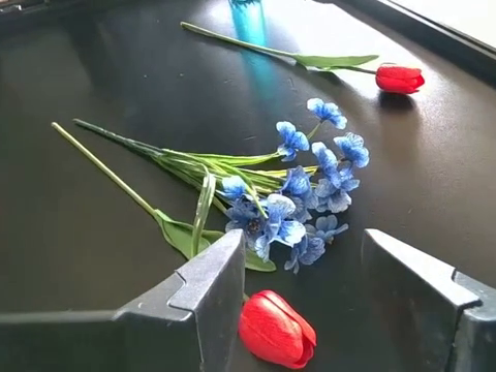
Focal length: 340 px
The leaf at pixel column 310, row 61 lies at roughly 385 millimetres from the camera.
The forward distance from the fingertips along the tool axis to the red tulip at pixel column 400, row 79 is 252 millimetres.
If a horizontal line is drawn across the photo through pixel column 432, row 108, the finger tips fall below it.
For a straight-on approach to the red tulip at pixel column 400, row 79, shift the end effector 109 millimetres to the right and 39 millimetres up.
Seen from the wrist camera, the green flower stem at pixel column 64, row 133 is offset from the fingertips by 226 millimetres to the left.
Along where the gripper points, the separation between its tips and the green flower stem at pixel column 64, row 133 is 237 millimetres.
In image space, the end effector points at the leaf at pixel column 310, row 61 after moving up.
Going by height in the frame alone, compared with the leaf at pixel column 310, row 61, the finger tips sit lower.
